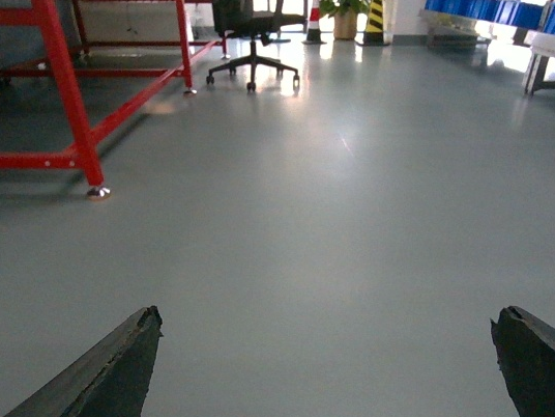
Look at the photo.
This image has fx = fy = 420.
**distance camera pixel (x=549, y=409)
No need to be exact. Tell me briefly.**
That's 8 cm.

**How distant is pixel (x=62, y=49) from pixel (x=539, y=359)? No need to be exact. Tell me briefly.**
About 142 cm apart.

**Camera distance of pixel (x=134, y=366)? No need to be exact. Tell me briefly.**
Its depth is about 9 cm.

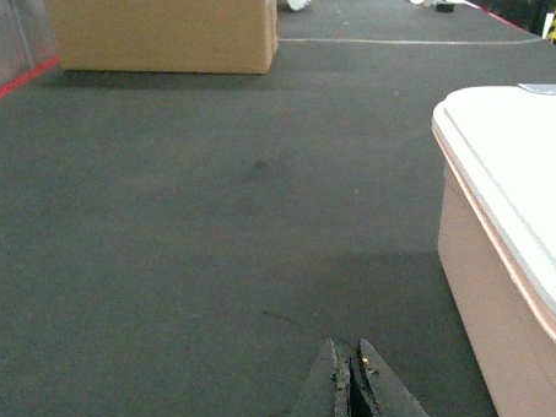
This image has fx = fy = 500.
**distance camera pixel (x=155, y=367)
No need to be exact. Tell me briefly.**
That's 38 cm.

**How distant is pixel (x=216, y=136) from pixel (x=201, y=211)? No need to be exact. Tell me briefly.**
About 24 cm apart.

**Camera distance of pixel (x=535, y=38)? No need to be exact. Tell me briefly.**
Its depth is about 143 cm.

